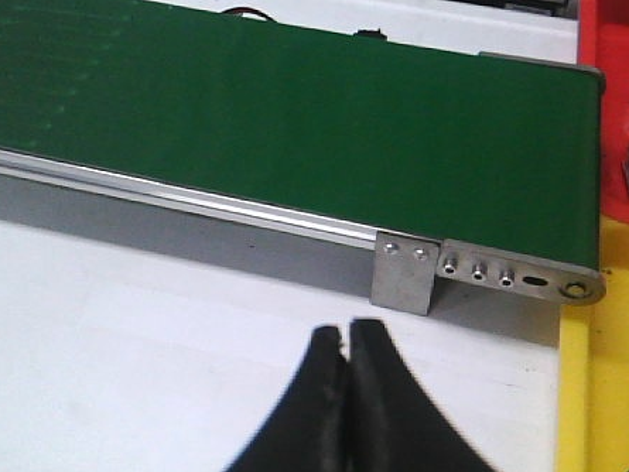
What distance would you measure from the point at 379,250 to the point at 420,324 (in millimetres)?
63

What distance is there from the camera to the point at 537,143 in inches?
15.10

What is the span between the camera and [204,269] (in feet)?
1.397

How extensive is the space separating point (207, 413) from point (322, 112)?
0.580 feet

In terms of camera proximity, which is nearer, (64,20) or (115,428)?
(115,428)

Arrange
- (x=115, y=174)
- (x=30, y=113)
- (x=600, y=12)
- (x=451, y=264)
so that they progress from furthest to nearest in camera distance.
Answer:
(x=600, y=12) → (x=30, y=113) → (x=115, y=174) → (x=451, y=264)

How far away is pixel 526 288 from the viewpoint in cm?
35.0

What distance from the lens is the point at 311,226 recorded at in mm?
364

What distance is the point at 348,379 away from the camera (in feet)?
0.311

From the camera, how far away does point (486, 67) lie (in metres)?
0.422

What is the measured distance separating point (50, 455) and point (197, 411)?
73 mm

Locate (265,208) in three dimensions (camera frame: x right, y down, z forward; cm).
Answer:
(-2.6, -1.4, 36.4)

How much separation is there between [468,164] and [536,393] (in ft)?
0.415

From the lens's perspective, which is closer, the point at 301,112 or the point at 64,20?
the point at 301,112

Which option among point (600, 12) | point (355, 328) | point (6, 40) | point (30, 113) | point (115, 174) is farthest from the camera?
point (600, 12)

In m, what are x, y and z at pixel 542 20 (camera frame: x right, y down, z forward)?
(0.188, -0.178, 0.561)

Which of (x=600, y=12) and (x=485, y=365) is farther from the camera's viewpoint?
(x=600, y=12)

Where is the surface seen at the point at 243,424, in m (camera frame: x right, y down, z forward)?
(-0.036, 0.096, 0.368)

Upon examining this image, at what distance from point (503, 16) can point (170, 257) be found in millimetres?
342

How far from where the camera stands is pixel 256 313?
40.7cm

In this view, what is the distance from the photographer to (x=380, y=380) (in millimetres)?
92

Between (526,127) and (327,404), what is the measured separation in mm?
336

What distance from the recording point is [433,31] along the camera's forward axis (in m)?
0.556
